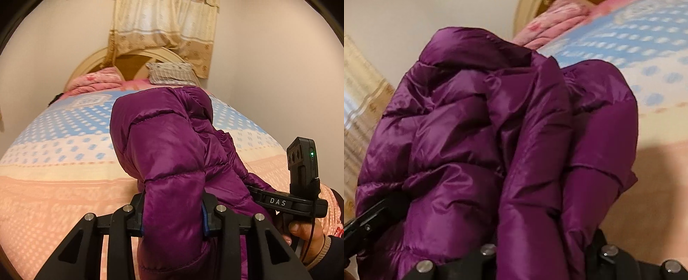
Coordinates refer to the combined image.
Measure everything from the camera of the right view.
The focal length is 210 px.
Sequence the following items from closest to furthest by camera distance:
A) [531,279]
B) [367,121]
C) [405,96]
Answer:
[531,279]
[405,96]
[367,121]

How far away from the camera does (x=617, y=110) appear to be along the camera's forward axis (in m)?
0.118

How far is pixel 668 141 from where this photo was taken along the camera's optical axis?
0.650 feet

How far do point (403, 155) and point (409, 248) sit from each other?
0.217ft

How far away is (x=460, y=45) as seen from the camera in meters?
0.153

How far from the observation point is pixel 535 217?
83 millimetres

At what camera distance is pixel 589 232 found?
0.082 m

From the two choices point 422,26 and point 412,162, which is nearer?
point 412,162

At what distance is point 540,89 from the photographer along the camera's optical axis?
0.121 m

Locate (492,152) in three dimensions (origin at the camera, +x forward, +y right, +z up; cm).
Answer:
(12.9, -1.4, -0.7)

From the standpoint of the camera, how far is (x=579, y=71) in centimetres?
15.5

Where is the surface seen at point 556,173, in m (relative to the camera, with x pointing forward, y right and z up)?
(0.100, 0.019, -0.016)

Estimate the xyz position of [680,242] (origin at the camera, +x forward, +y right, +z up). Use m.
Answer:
(0.119, 0.130, -0.081)

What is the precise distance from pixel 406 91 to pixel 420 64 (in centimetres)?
2.4

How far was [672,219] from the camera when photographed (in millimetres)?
138

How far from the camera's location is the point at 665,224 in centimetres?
14.0

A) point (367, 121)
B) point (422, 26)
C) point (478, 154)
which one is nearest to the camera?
point (478, 154)

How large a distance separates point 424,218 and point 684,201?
20.6cm

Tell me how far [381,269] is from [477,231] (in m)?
0.084

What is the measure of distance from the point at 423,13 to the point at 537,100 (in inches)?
101.28

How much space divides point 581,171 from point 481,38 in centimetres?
12.8

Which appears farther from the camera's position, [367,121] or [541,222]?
[367,121]

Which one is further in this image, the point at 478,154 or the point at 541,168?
the point at 478,154
